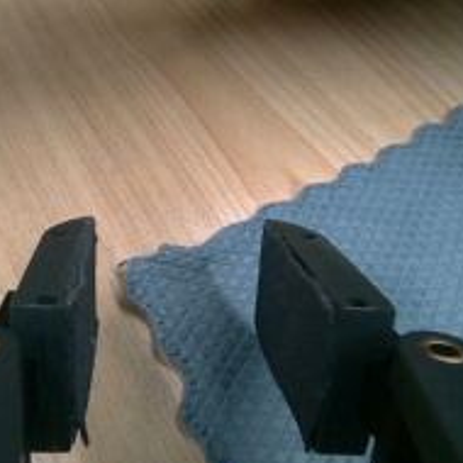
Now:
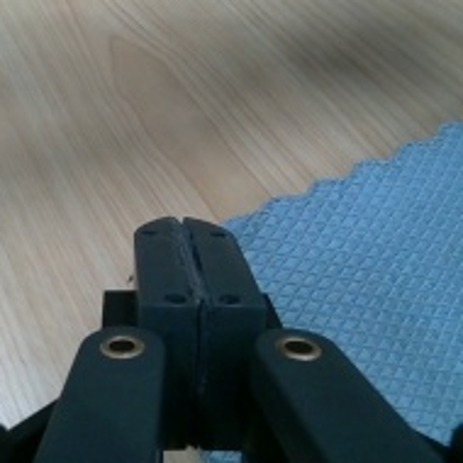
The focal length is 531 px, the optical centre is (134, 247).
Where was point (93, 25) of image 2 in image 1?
out of view
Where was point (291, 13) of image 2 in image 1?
out of view
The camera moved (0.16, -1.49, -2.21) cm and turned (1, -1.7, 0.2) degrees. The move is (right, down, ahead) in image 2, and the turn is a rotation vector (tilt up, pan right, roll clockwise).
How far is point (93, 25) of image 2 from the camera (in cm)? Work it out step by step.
Match in image 1: out of view, so can't triangulate
Depth by eye ≈ 21.9 cm
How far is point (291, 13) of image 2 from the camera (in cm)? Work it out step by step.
Match in image 1: out of view, so can't triangulate
Depth by eye ≈ 22.4 cm
